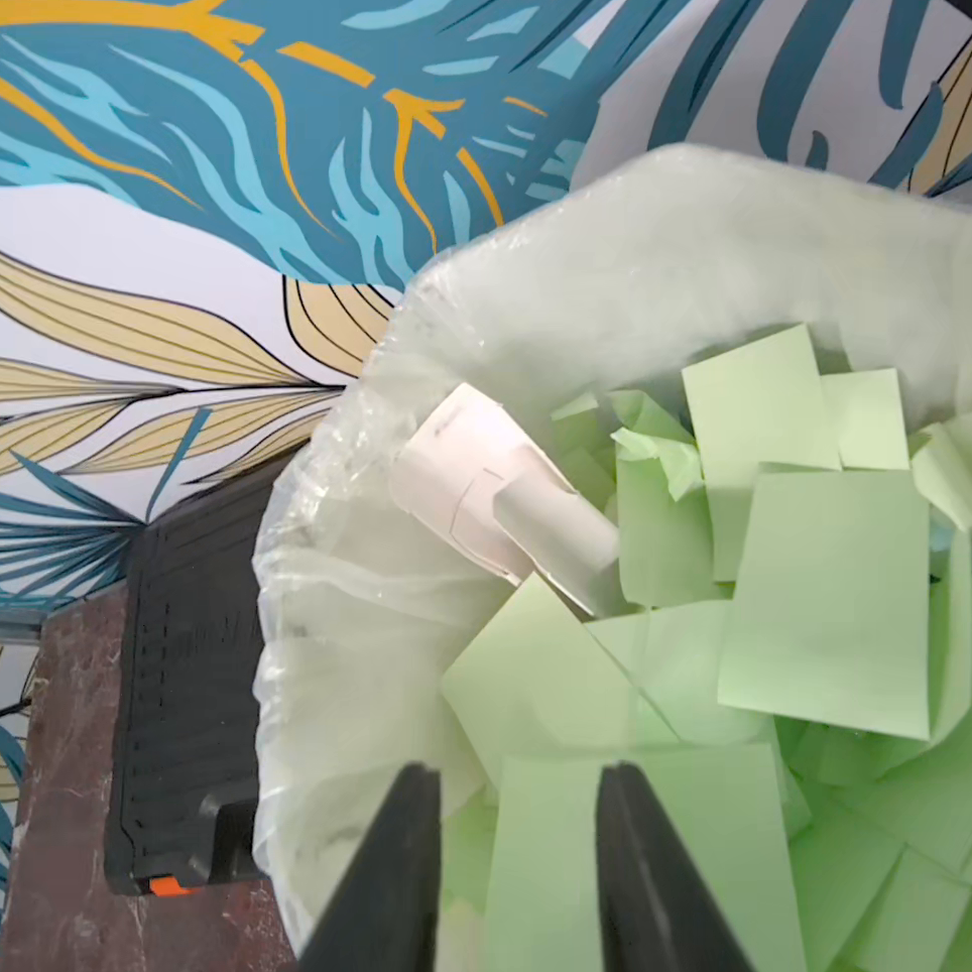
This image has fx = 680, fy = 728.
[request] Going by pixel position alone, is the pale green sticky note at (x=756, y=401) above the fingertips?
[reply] yes
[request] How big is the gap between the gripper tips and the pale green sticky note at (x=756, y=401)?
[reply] approx. 174 mm
